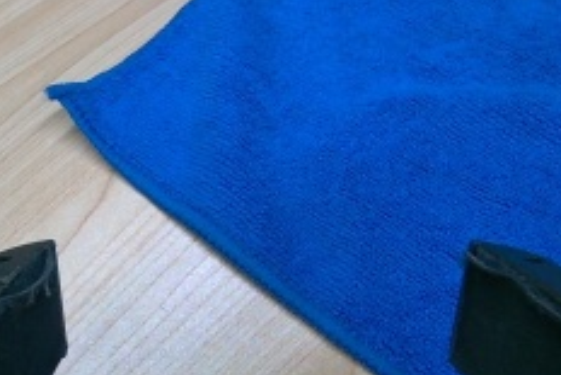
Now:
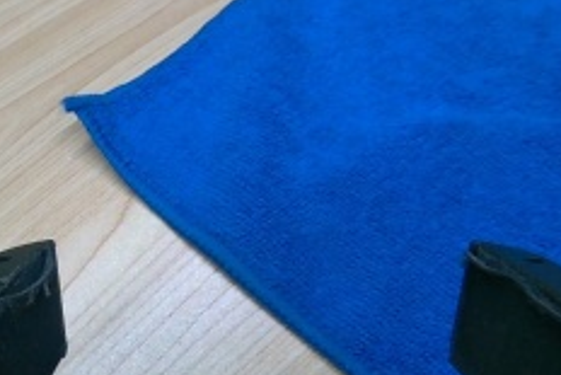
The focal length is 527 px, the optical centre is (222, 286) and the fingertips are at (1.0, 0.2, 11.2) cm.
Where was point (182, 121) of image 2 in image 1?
[163, 104]
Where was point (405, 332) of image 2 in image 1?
[379, 294]
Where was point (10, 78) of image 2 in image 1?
out of view
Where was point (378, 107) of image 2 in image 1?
[347, 82]
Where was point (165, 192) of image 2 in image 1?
[149, 172]
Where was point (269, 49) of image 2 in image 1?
[243, 29]
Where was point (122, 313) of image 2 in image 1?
[107, 283]
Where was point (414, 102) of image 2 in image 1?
[381, 77]
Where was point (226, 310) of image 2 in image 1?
[205, 276]
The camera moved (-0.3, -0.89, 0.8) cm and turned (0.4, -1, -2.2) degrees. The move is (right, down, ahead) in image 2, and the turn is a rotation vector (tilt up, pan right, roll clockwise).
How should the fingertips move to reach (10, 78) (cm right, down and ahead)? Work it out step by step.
In image 1: out of view, so can't triangulate
Depth by eye ≈ 21.3 cm
Right of the camera = (x − centre x) × depth / focal length = (10 − 222) × 21.3 / 527 = -8.6 cm
Down from the camera = (y − centre y) × depth / focal length = (78 − 286) × 21.3 / 527 = -8.4 cm
Offset = (right, down, depth) − fingertips = (-8.6, -8.4, 21.3) − (1.0, 0.2, 11.2) = (-9.6, -8.6, 10.1) cm
If I closed now, would that point be between the fingertips? no
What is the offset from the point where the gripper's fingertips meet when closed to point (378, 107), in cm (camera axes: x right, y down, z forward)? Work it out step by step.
In image 1: (347, 82)
Lens distortion: small
With the camera's turn undone = (347, 82) rotated by (-0.4, 1, 2.2) degrees = (364, 90)
Disparity in y = 90 − 107 = -17 px
Pixels from centre = 90 − 286 = -196 px
Depth = (focal length × move down − pixels from centre × move ahead) / disparity = (527 × (-0.89) − (-196) × 0.8) / (-17) = (-469.03 − (-156.8)) / (-17) = -312.23 / (-17) = 18.4 cm
Right of the camera = (x − centre x) × depth / focal length = (378 − 222) × 18.4 / 527 = 5.4 cm
Down from the camera = (y − centre y) × depth / focal length = (107 − 286) × 18.4 / 527 = -6.2 cm
Offset = (right, down, depth) − fingertips = (5.4, -6.2, 18.4) − (1.0, 0.2, 11.2) = (4.4, -6.4, 7.2) cm
If I closed now, would that point be between the fingertips? no
